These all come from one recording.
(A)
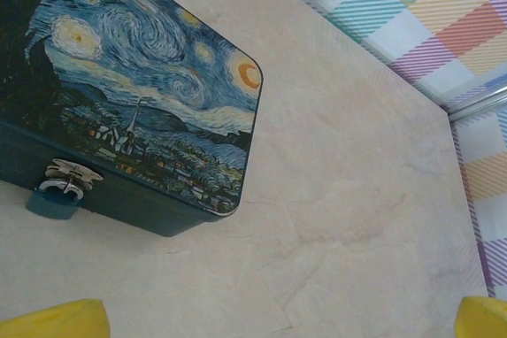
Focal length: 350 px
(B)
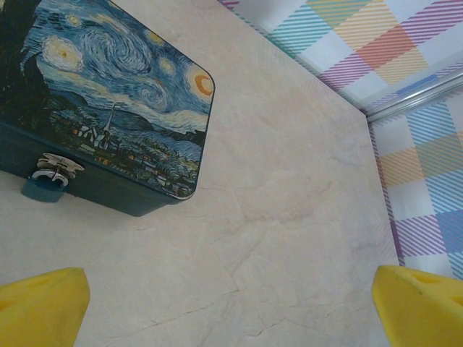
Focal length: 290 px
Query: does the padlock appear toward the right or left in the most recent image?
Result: Left
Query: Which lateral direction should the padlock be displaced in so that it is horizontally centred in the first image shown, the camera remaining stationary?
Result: Right
